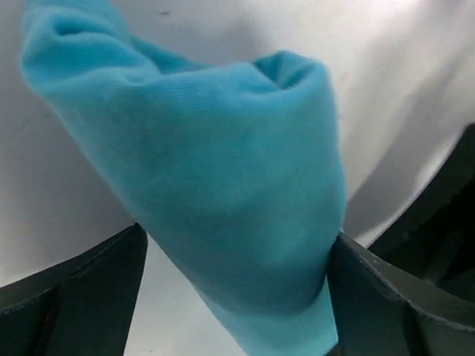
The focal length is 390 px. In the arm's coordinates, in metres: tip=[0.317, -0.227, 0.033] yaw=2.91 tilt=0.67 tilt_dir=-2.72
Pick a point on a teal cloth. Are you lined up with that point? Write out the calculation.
Teal cloth: pixel (219, 156)
Spot straight below the gripper: (235, 237)
Offset right in the image ~ -0.018 m
Offset up in the image ~ 0.047 m
Image right, in the arm's axes = (cos(yaw), sin(yaw)) = (cos(2.91), sin(2.91)) = (-0.973, 0.230)
Image up, in the arm's axes = (-sin(yaw), cos(yaw)) = (-0.230, -0.973)
Move = offset right * image right + offset up * image up = -0.018 * (-0.973, 0.230) + 0.047 * (-0.230, -0.973) = (0.007, -0.050) m
Target = tip + move = (0.317, -0.227) + (0.007, -0.050) = (0.324, -0.277) m
Distance to move = sqrt(0.007**2 + (-0.050)**2) = 0.050 m
Lined up (within 0.02 m)? 0.050 >= 0.02, so no
